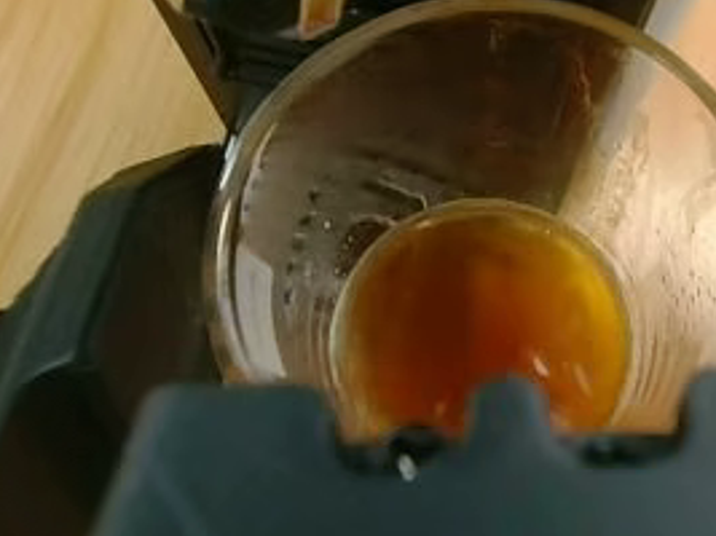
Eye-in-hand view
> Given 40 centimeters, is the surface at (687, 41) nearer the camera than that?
yes
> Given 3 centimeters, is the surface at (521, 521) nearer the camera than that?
no
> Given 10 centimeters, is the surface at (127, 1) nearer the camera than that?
no
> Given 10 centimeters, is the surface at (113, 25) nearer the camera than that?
no
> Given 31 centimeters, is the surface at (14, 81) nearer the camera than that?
yes
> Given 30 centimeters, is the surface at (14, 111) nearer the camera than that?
yes
